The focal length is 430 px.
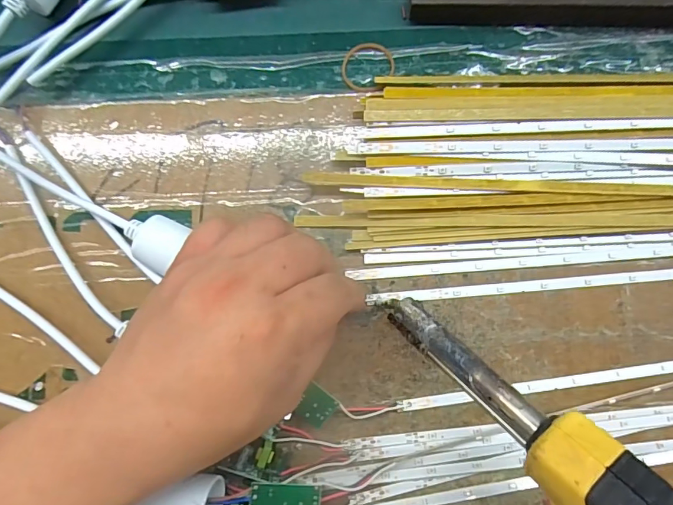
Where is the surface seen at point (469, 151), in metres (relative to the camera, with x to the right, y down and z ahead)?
(0.074, -0.056, 0.238)

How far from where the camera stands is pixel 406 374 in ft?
0.82

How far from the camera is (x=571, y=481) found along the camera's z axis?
148 mm

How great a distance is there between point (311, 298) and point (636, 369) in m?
0.19

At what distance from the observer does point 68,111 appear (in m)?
0.27

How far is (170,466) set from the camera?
0.574 ft

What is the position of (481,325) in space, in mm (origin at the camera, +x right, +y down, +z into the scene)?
(84, 42, 248)

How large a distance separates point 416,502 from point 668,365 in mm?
162

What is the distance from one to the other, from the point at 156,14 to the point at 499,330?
285 millimetres

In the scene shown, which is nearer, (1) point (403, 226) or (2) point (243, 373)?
(2) point (243, 373)

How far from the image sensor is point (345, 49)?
0.27m

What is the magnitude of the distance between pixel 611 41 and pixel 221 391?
0.29m

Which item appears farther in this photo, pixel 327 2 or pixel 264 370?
pixel 327 2

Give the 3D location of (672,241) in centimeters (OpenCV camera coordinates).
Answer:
(19.2, -0.6, 24.0)

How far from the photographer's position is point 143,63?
270 mm

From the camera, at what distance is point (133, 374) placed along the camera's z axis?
175mm

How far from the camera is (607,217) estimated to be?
0.24 m

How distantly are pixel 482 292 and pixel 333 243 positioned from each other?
91 millimetres

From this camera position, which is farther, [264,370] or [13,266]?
[13,266]

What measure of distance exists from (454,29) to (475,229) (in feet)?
0.41

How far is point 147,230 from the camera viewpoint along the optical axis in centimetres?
24.0
